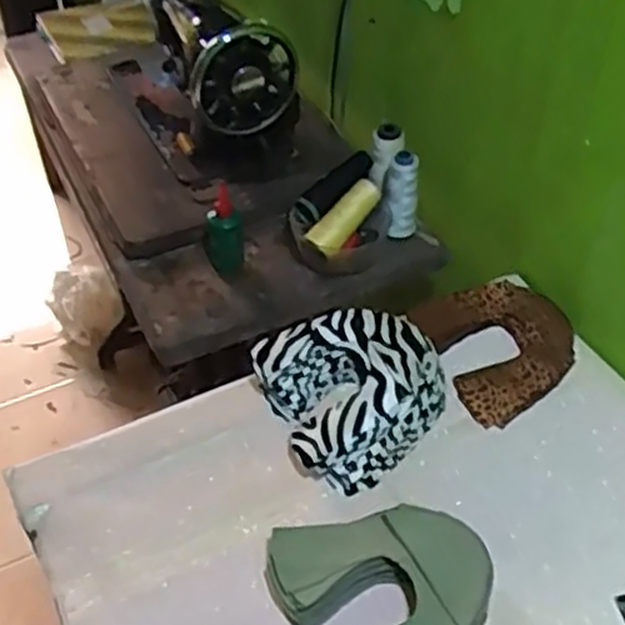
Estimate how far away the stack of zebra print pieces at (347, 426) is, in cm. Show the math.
Edges: (294, 322), (375, 486)
Actual span ≈ 18.6 cm
Span in pixels = √((375 − 294)² + (486 − 322)²) = 183 px
Focal length ≈ 800 px
Depth = focal length × actual span ÷ span in pixels = 800 × 18.6 ÷ 183 = 81.3 cm
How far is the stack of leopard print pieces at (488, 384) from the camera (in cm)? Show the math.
Edges: (427, 301), (504, 427)
Actual span ≈ 16.0 cm
Span in pixels = √((504 − 427)² + (427 − 301)²) = 148 px
Depth = focal length × actual span ÷ span in pixels = 800 × 16.0 ÷ 148 = 86.5 cm
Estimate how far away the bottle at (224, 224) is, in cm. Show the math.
Edges: (222, 181), (227, 278)
Actual span ≈ 11.9 cm
Span in pixels = √((227 − 222)² + (278 − 181)²) = 97 px
Depth = focal length × actual span ÷ span in pixels = 800 × 11.9 ÷ 97 = 98.1 cm
